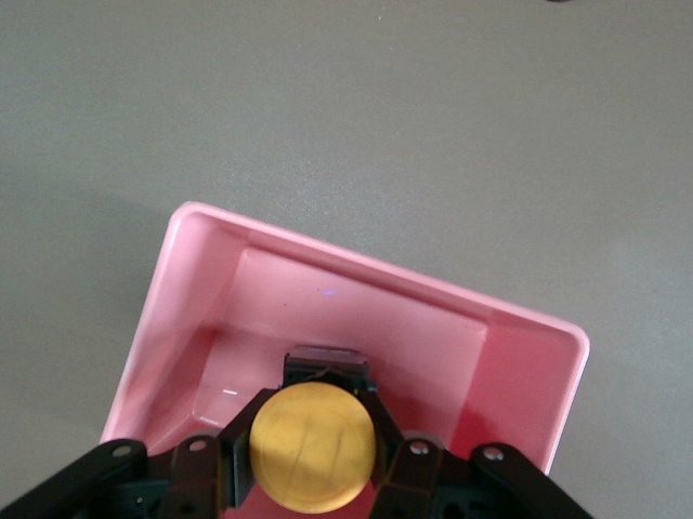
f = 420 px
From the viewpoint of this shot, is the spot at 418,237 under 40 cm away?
Yes
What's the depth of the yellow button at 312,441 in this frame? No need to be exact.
Approx. 12 cm
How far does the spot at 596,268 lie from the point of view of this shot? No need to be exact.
Approx. 21 cm
